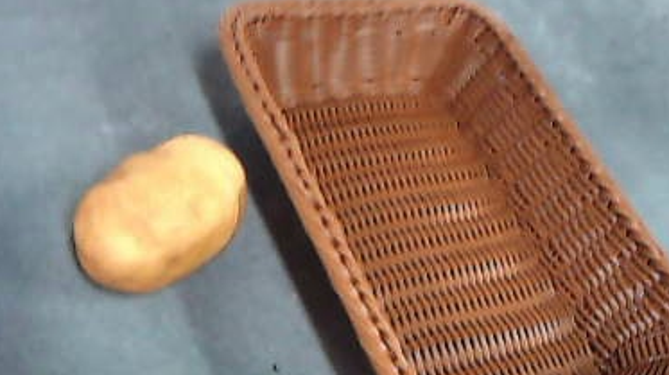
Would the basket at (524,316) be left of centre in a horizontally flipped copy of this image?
yes
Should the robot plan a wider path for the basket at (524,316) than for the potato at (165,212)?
yes
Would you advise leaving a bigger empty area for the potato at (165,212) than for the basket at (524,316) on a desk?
no
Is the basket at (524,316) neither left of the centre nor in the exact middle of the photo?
yes
